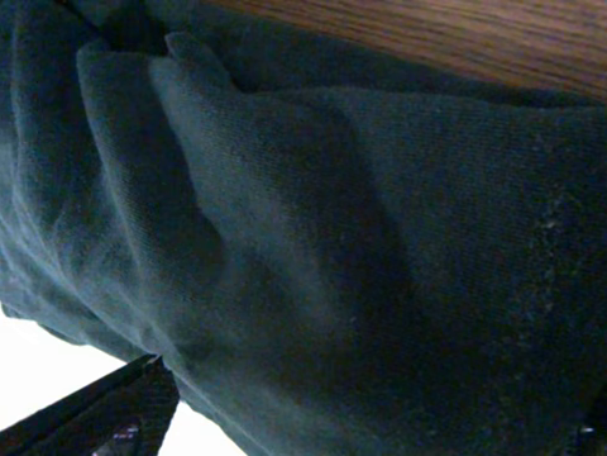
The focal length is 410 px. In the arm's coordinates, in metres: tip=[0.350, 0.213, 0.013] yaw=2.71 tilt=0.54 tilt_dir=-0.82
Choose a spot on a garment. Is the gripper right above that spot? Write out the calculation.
Garment: at (374, 217)
Spot straight below the gripper: (357, 377)
Offset right in the picture ≈ 0.008 m
Offset up in the picture ≈ 0.040 m
Picture right, in the arm's axes = (cos(yaw), sin(yaw)) = (cos(2.71), sin(2.71)) = (-0.908, 0.418)
Picture up, in the arm's axes = (-sin(yaw), cos(yaw)) = (-0.418, -0.908)
Move = offset right × picture right + offset up × picture up = 0.008 × (-0.908, 0.418) + 0.040 × (-0.418, -0.908) = (-0.024, -0.033) m
New position = tip + move = (0.350, 0.213) + (-0.024, -0.033) = (0.326, 0.180) m
Length of the move = √((-0.024)² + (-0.033)²) = 0.041 m
Lined up (within 0.02 m)? 0.041 ≥ 0.02, so no
